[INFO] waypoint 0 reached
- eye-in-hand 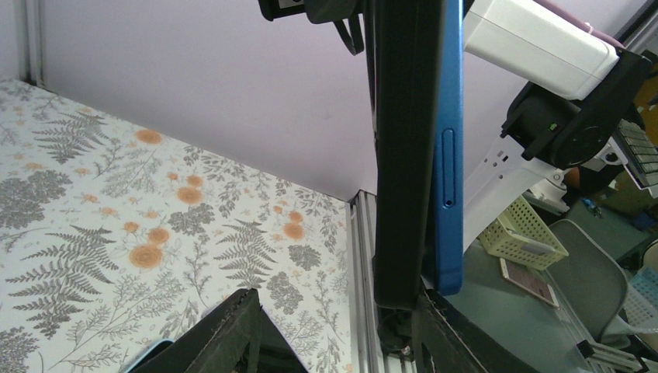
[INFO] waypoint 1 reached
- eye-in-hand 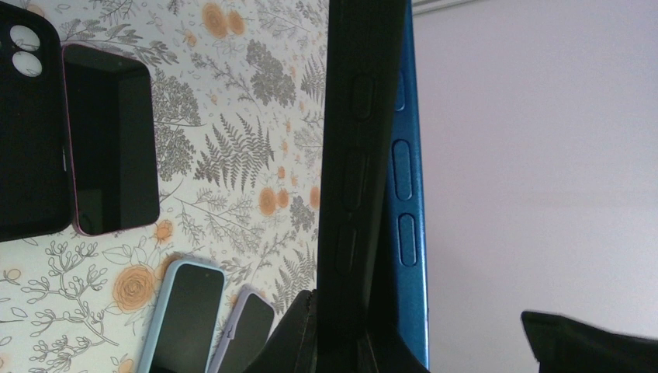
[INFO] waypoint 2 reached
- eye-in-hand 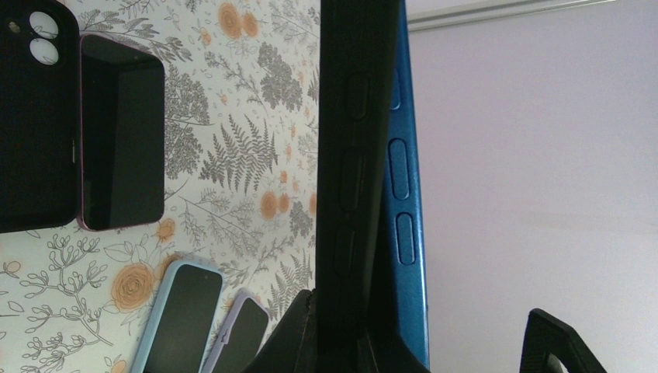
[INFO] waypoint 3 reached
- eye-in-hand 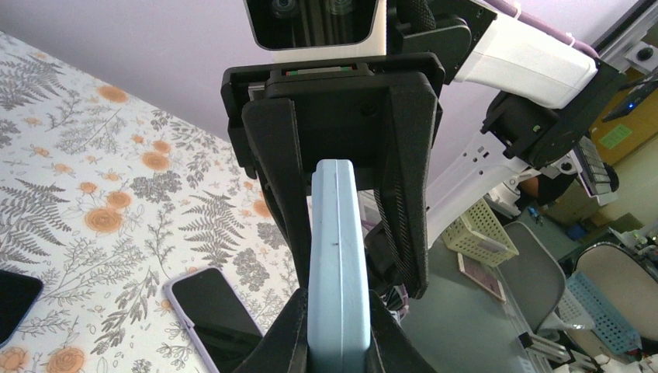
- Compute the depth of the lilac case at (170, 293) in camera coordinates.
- ~0.400 metres
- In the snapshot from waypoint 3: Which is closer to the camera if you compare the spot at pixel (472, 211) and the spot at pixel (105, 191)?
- the spot at pixel (105, 191)
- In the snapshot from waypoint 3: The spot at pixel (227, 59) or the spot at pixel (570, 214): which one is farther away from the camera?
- the spot at pixel (570, 214)
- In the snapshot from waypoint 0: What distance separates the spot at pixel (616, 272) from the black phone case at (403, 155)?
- ~1.102 metres
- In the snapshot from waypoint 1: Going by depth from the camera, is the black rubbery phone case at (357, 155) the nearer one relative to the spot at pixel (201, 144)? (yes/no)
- yes
